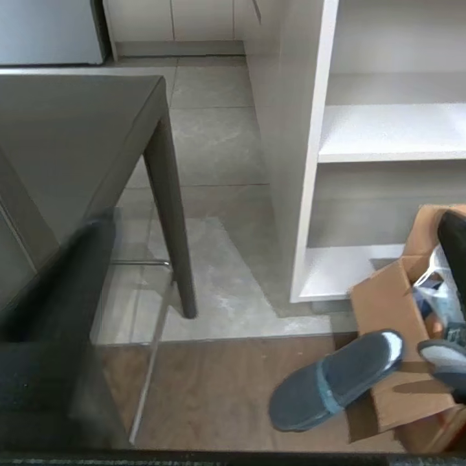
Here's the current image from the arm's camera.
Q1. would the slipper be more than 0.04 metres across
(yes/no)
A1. Yes.

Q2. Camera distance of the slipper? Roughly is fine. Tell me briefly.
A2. 0.69 metres.

